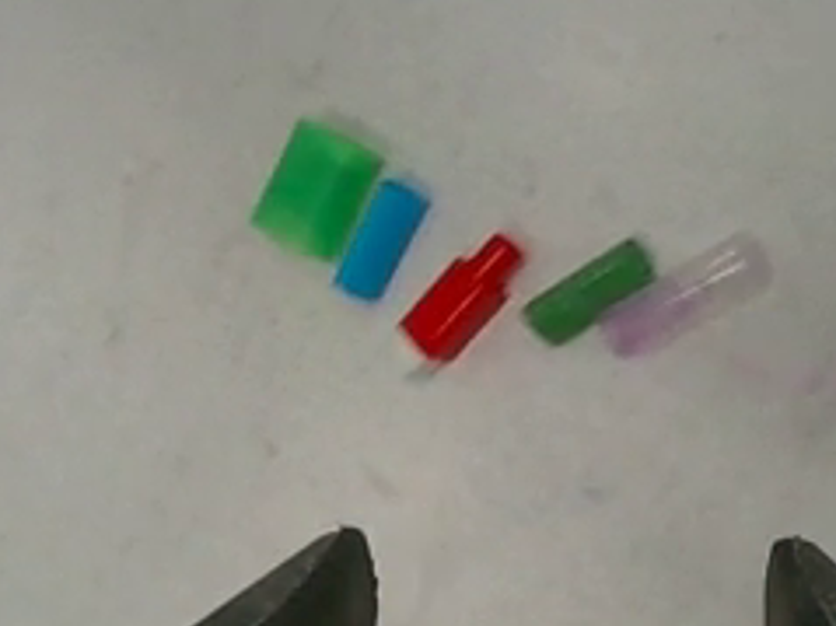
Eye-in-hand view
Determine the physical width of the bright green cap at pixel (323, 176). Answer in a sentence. Measured across, the bright green cap at pixel (323, 176) comes to 1.0 in.
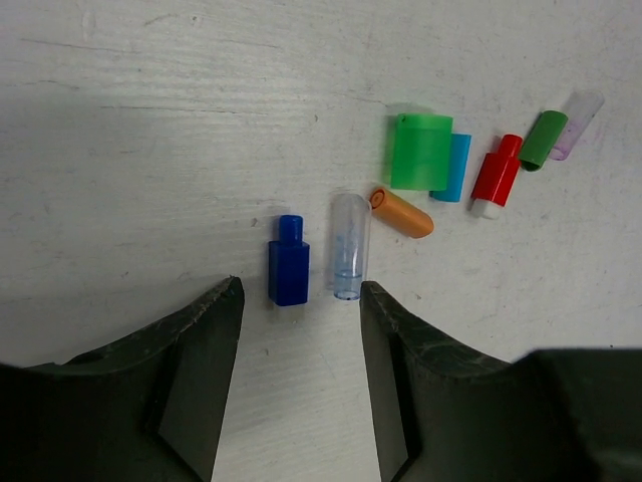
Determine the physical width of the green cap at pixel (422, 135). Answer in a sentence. Measured across, the green cap at pixel (422, 135) comes to 0.9 in.
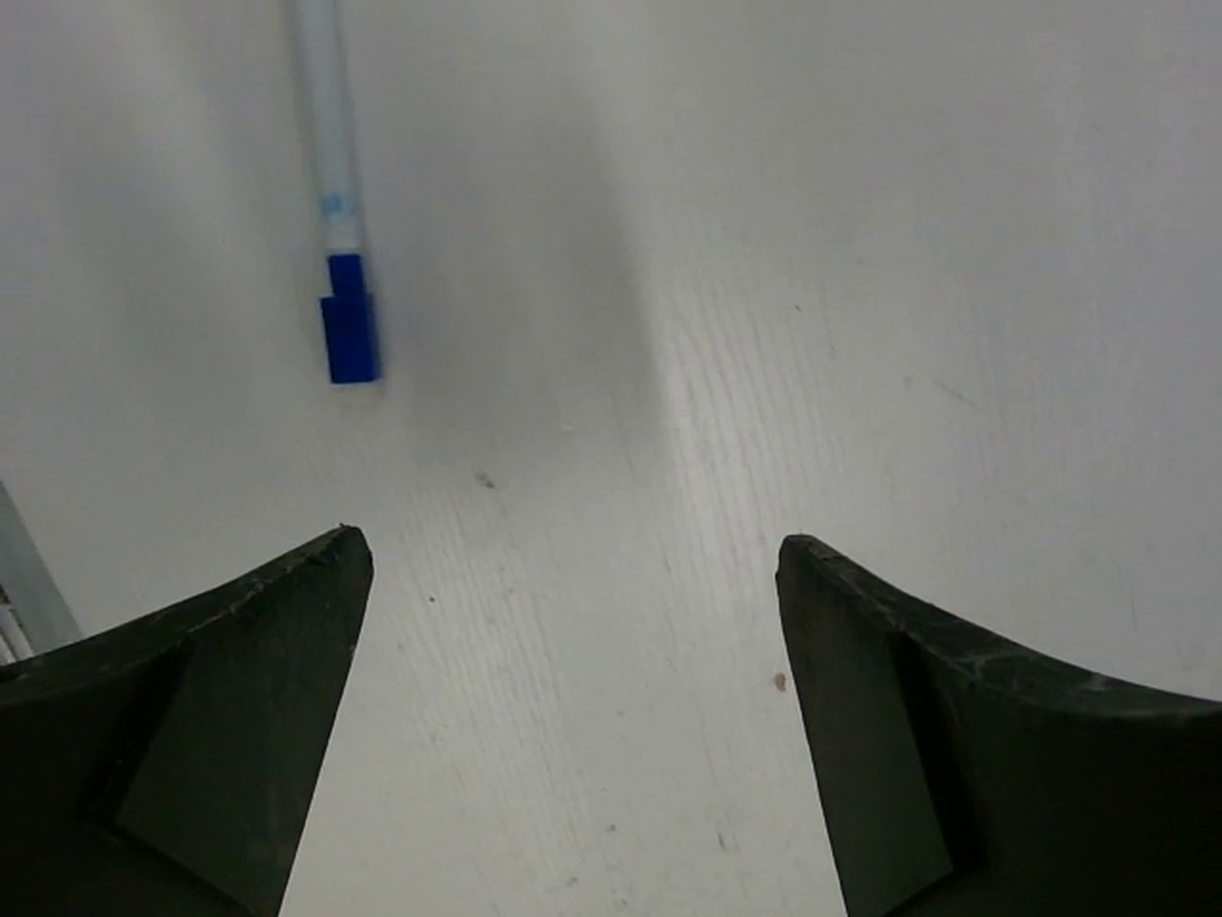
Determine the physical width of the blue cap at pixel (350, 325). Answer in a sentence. Measured across, the blue cap at pixel (350, 325) comes to 0.5 in.
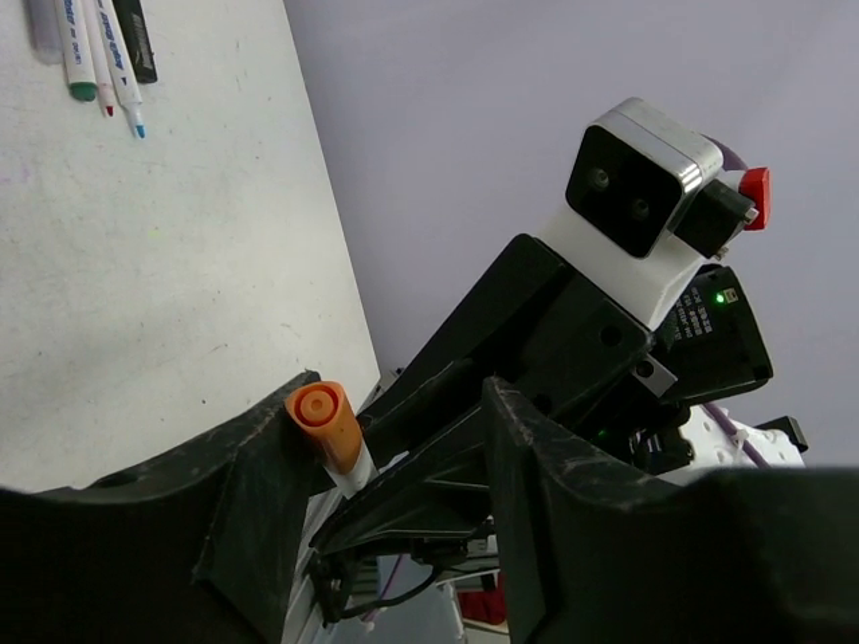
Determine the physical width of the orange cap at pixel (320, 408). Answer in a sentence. Measured across, the orange cap at pixel (320, 408) comes to 0.4 in.
